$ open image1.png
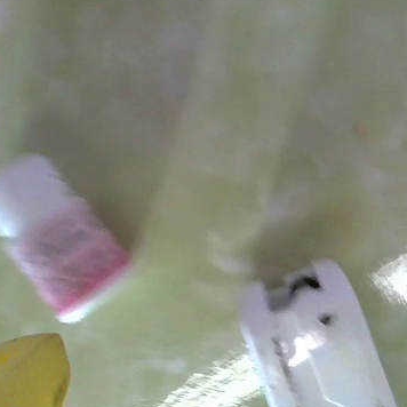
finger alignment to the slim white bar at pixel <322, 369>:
22 mm right, 38 mm down
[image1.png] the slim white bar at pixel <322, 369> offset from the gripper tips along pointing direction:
29 mm
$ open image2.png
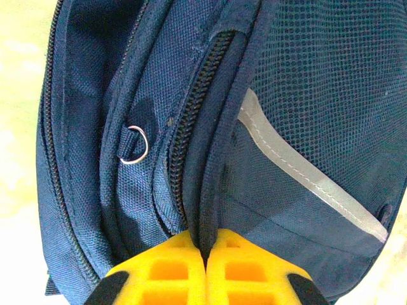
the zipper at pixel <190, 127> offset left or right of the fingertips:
6 mm left
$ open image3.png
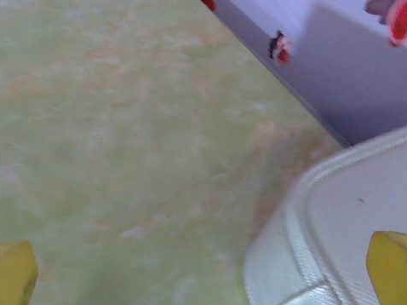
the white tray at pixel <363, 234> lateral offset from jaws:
81 mm right
